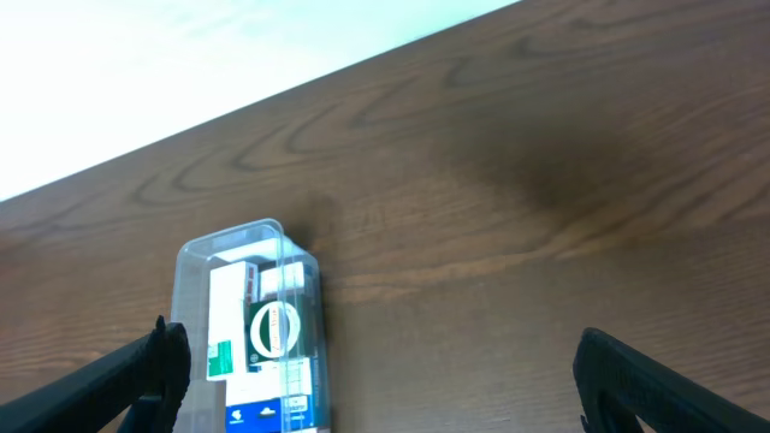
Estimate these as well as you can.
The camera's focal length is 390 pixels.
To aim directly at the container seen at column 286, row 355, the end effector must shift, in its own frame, down.
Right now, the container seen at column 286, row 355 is 32.4 centimeters from the gripper tips.
